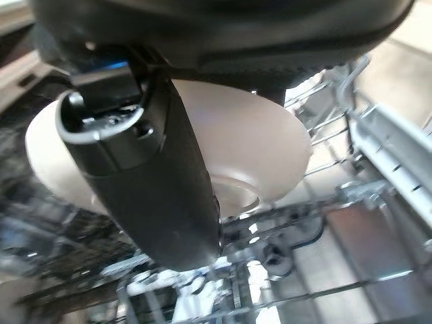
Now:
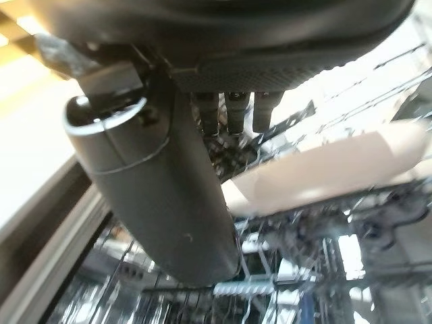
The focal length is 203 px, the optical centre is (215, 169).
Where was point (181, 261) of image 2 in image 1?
on the gripper
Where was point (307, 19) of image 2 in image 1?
on the gripper
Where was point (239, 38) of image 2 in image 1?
on the gripper
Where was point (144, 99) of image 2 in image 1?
moved
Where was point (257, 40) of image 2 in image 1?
on the gripper
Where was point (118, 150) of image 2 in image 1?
on the gripper
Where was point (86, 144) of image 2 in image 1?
on the gripper
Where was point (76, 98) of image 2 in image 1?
on the gripper
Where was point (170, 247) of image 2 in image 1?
on the gripper
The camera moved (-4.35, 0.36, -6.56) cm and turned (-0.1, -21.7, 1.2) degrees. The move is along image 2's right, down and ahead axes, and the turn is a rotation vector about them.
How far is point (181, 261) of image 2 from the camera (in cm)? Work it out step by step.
Match in image 1: it moves with the camera, so can't triangulate
Depth ≈ 8.2 cm
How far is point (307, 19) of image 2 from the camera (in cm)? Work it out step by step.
Match in image 1: it moves with the camera, so can't triangulate
Depth ≈ 4.3 cm
